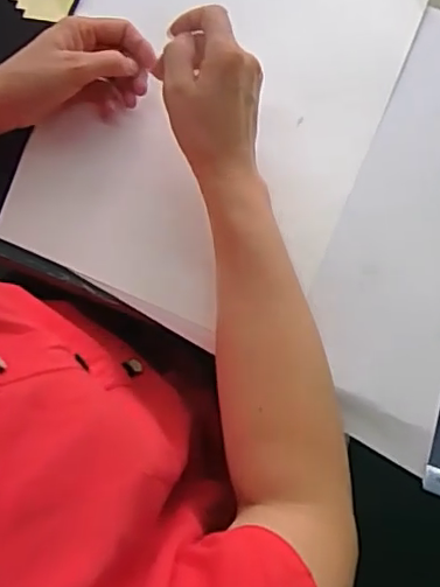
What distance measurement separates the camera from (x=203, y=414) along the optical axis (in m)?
0.530

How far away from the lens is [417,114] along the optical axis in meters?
0.515

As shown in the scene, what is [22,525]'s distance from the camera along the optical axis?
0.838ft

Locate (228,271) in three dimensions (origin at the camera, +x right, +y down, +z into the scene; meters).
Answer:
(0.005, -0.016, 0.428)

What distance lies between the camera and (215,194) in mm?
437

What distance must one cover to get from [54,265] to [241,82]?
197 mm

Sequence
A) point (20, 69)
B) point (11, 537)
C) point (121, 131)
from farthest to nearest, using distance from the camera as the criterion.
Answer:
point (121, 131) → point (20, 69) → point (11, 537)

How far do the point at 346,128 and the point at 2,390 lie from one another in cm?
34.5

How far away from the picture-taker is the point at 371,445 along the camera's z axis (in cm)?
44.5

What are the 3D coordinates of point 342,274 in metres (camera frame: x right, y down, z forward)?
(0.089, -0.015, 0.477)

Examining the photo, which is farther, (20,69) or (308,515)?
(20,69)

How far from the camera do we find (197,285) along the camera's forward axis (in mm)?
475

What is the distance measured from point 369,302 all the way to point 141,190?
19.0 centimetres

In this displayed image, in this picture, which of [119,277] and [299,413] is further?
[119,277]

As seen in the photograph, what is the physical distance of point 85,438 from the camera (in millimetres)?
312

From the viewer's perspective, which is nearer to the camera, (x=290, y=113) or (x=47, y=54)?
(x=47, y=54)

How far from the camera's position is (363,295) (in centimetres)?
47.4

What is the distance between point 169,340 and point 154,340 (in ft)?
0.042

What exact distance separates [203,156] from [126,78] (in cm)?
14.3

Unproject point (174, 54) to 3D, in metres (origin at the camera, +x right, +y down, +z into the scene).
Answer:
(-0.032, -0.169, 0.437)

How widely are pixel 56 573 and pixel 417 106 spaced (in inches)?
16.85

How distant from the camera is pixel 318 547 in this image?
0.373 meters

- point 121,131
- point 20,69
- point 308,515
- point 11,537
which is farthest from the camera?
point 121,131
